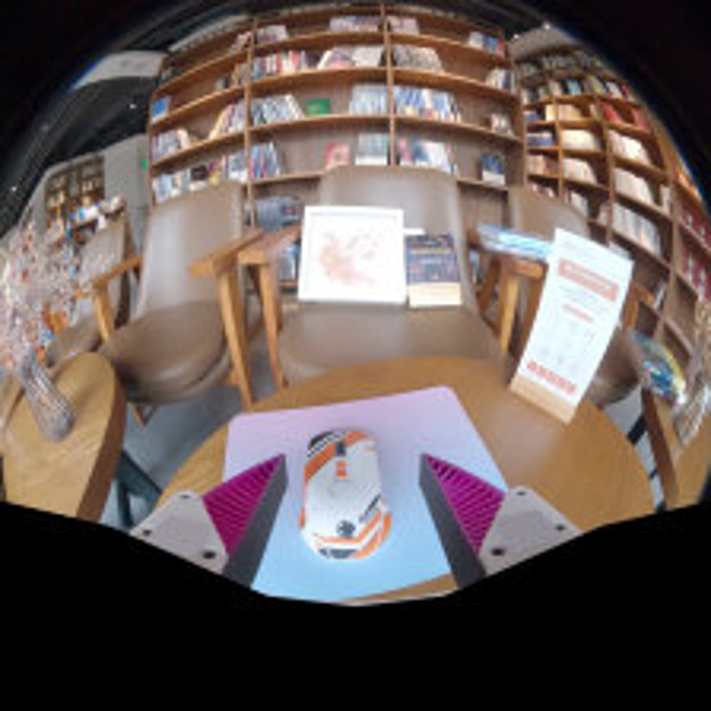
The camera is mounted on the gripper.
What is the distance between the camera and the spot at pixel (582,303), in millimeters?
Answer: 220
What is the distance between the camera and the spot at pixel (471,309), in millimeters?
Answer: 722
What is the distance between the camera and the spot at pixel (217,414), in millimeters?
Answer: 956
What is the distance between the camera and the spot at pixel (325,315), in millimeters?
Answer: 682
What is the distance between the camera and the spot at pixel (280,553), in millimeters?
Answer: 171
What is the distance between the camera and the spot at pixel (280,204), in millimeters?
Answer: 1510
